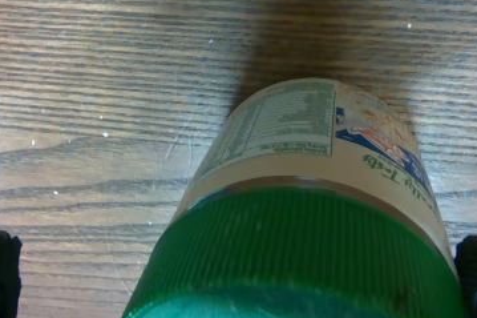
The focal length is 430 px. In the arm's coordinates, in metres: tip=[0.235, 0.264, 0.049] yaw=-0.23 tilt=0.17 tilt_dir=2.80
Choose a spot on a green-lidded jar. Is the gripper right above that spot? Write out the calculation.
Green-lidded jar: pixel (302, 253)
Spot straight below the gripper: (276, 135)
Error right in the picture ≈ 0.013 m
Error up in the picture ≈ 0.020 m, ignoring height (the point only appears below the landing spot because of the viewpoint)
Picture right, in the arm's axes = (cos(yaw), sin(yaw)) = (cos(-0.23), sin(-0.23)) = (0.974, -0.228)
Picture up, in the arm's axes = (-sin(yaw), cos(yaw)) = (0.228, 0.974)
Move = error right × picture right + error up × picture up = 0.013 × (0.974, -0.228) + 0.020 × (0.228, 0.974) = (0.017, 0.017) m
Target = tip + move = (0.235, 0.264) + (0.017, 0.017) = (0.252, 0.281) m
Distance to move = √(0.017² + 0.017²) = 0.024 m
Lined up (within 0.02 m)? 0.024 ≥ 0.02, so no
